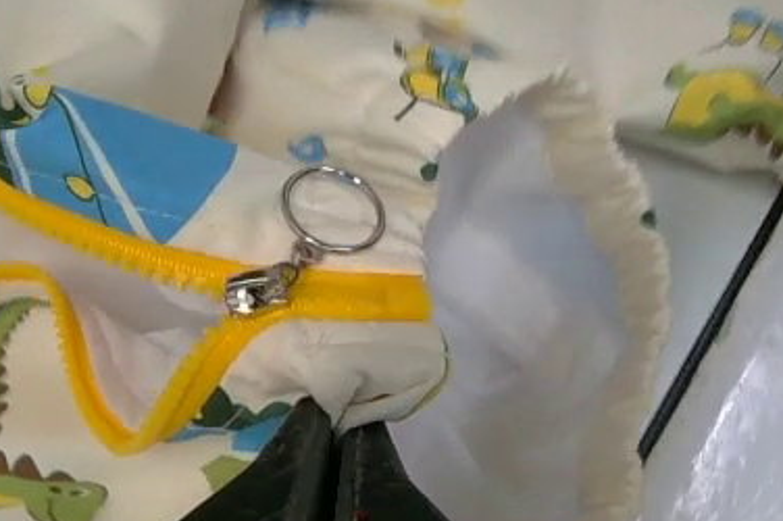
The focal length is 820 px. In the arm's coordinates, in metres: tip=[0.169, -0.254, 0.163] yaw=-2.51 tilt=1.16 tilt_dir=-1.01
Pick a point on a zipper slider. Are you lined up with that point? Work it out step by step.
Zipper slider: at (253, 288)
Going straight down, the gripper lands at: (293, 492)
Error right in the image ~ -0.017 m
Error up in the image ~ 0.021 m
Image right, in the arm's axes = (cos(yaw), sin(yaw)) = (cos(-2.51), sin(-2.51)) = (-0.807, -0.590)
Image up, in the arm's axes = (-sin(yaw), cos(yaw)) = (0.590, -0.807)
Move = error right * image right + error up * image up = -0.017 * (-0.807, -0.590) + 0.021 * (0.590, -0.807) = (0.026, -0.007) m
Goal = tip + move = (0.169, -0.254) + (0.026, -0.007) = (0.195, -0.261) m
Distance to move = sqrt(0.026**2 + (-0.007)**2) = 0.027 m
Lined up (within 0.02 m)? 0.027 >= 0.02, so no
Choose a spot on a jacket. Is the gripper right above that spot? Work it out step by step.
Jacket: at (84, 163)
Going straight down, the gripper lands at: (293, 492)
Error right in the image ~ -0.049 m
Error up in the image ~ 0.048 m
Image right, in the arm's axes = (cos(yaw), sin(yaw)) = (cos(-2.51), sin(-2.51)) = (-0.807, -0.590)
Image up, in the arm's axes = (-sin(yaw), cos(yaw)) = (0.590, -0.807)
Move = error right * image right + error up * image up = -0.049 * (-0.807, -0.590) + 0.048 * (0.590, -0.807) = (0.068, -0.010) m
Goal = tip + move = (0.169, -0.254) + (0.068, -0.010) = (0.237, -0.264) m
Distance to move = sqrt(0.068**2 + (-0.010)**2) = 0.069 m
Lined up (within 0.02 m)? 0.069 >= 0.02, so no
